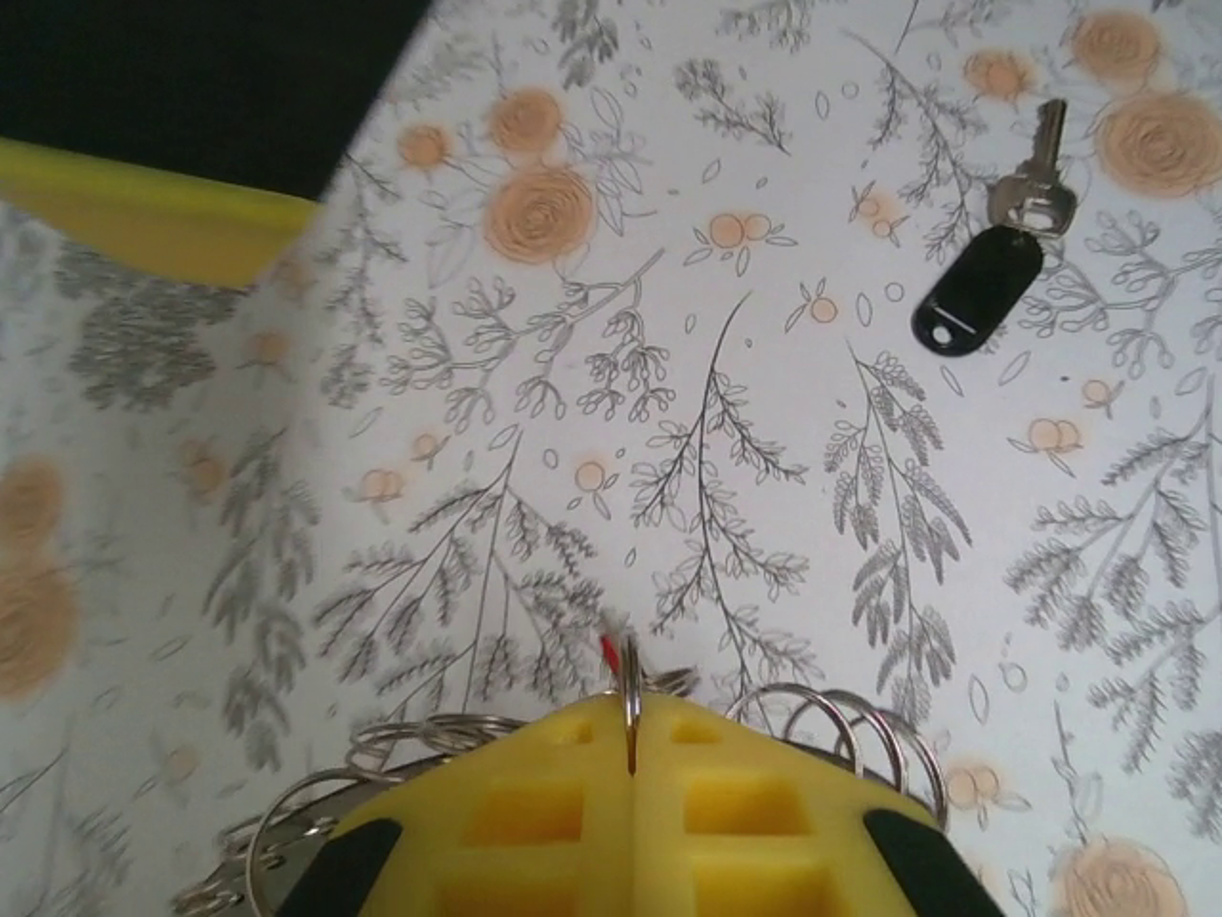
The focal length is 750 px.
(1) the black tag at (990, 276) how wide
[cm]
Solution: About 2cm, judging by the image.
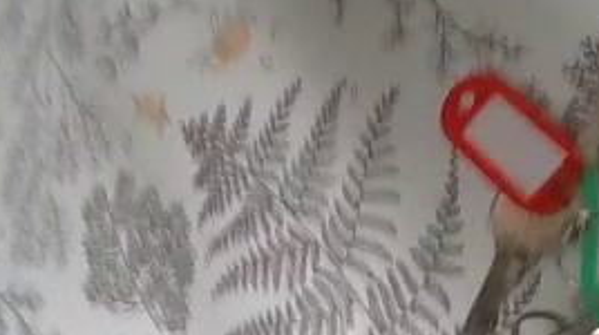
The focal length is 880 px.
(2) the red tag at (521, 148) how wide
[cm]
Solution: About 2cm, judging by the image.
